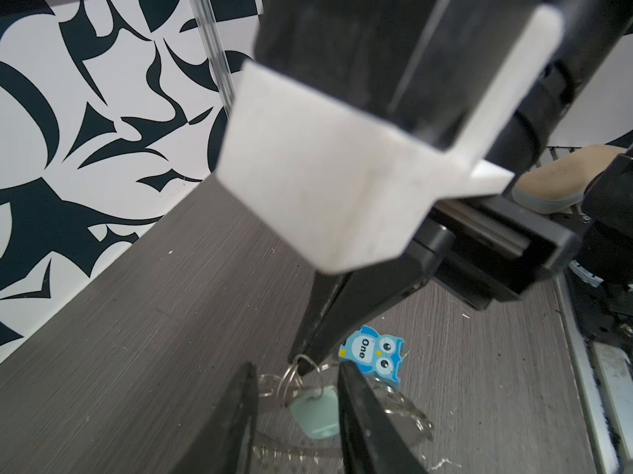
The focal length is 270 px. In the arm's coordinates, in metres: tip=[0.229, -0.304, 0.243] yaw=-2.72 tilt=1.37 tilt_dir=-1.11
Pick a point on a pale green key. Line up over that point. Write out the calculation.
Pale green key: at (307, 402)
Going straight down, the gripper lands at: (292, 379)
Error right in the image ≈ 0.001 m
Error up in the image ≈ 0.004 m
Image right, in the arm's axes = (cos(yaw), sin(yaw)) = (cos(-2.72), sin(-2.72)) = (-0.912, -0.409)
Image up, in the arm's axes = (-sin(yaw), cos(yaw)) = (0.409, -0.912)
Move = error right × image right + error up × image up = 0.001 × (-0.912, -0.409) + 0.004 × (0.409, -0.912) = (0.001, -0.004) m
Goal = tip + move = (0.229, -0.304) + (0.001, -0.004) = (0.230, -0.308) m
Distance to move = √(0.001² + (-0.004)²) = 0.004 m
Lined up before moving (within 0.02 m)? 0.004 < 0.02, so yes
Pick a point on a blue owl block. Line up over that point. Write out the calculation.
Blue owl block: at (376, 351)
Going straight down, the gripper lands at: (292, 379)
Error right in the image ≈ 0.058 m
Error up in the image ≈ 0.110 m
Image right, in the arm's axes = (cos(yaw), sin(yaw)) = (cos(-2.72), sin(-2.72)) = (-0.912, -0.409)
Image up, in the arm's axes = (-sin(yaw), cos(yaw)) = (0.409, -0.912)
Move = error right × image right + error up × image up = 0.058 × (-0.912, -0.409) + 0.110 × (0.409, -0.912) = (-0.008, -0.124) m
Goal = tip + move = (0.229, -0.304) + (-0.008, -0.124) = (0.221, -0.428) m
Distance to move = √((-0.008)² + (-0.124)²) = 0.124 m
Lined up before moving (within 0.02 m)? 0.124 ≥ 0.02, so no
